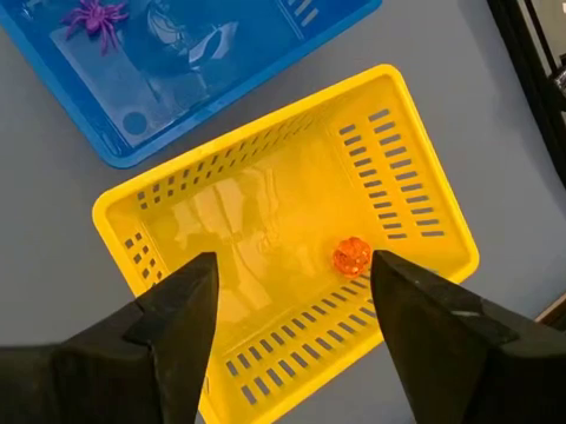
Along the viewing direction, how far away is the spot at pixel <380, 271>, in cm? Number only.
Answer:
10
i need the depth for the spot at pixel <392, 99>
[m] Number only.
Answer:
0.19
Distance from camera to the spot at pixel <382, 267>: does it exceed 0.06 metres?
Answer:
yes
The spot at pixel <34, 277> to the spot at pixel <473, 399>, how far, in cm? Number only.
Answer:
19
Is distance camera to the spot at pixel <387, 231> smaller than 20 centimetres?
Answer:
no
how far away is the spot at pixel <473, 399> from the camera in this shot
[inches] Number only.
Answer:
3
